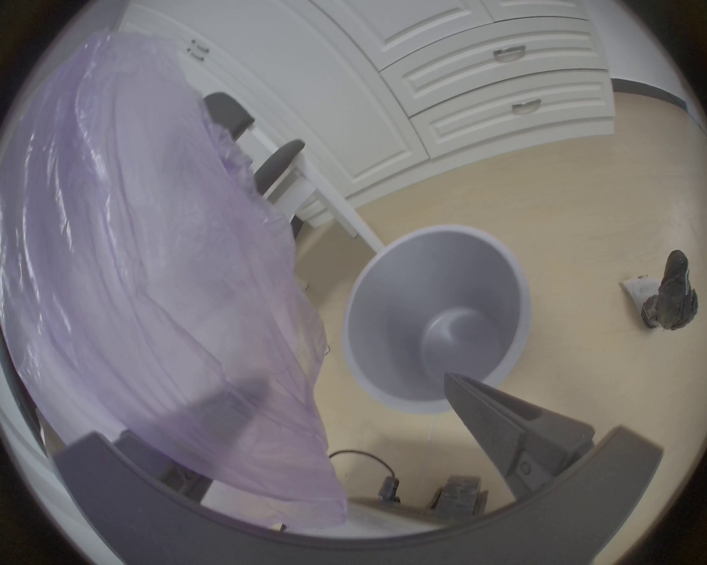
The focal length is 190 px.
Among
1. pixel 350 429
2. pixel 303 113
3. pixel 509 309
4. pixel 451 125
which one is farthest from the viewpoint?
pixel 303 113

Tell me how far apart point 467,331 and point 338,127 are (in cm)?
78.7

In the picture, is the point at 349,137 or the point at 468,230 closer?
the point at 468,230

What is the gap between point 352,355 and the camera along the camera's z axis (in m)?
0.232

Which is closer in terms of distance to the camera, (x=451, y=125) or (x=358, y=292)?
(x=358, y=292)

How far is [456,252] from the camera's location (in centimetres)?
24.9

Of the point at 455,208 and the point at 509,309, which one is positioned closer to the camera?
the point at 509,309

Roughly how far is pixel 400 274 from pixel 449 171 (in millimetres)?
632

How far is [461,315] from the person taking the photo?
378 mm

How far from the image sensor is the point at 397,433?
1.114ft

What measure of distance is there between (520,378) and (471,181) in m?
0.617

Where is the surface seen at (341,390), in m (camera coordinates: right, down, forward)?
(-0.034, 0.296, 0.483)

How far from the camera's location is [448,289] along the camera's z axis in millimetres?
336

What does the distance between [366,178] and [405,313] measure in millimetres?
676

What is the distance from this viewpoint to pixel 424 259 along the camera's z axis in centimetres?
29.0

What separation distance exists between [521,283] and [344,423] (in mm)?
491

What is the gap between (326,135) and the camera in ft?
2.078

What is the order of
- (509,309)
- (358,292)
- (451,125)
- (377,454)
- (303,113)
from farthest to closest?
(303,113), (451,125), (377,454), (358,292), (509,309)

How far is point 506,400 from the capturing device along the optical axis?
5.0 centimetres

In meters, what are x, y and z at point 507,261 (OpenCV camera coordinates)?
(0.158, -0.022, 0.163)

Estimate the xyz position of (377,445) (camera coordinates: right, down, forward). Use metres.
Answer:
(0.052, 0.364, 0.346)

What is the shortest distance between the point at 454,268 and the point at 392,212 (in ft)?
1.768

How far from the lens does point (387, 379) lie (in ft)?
0.772
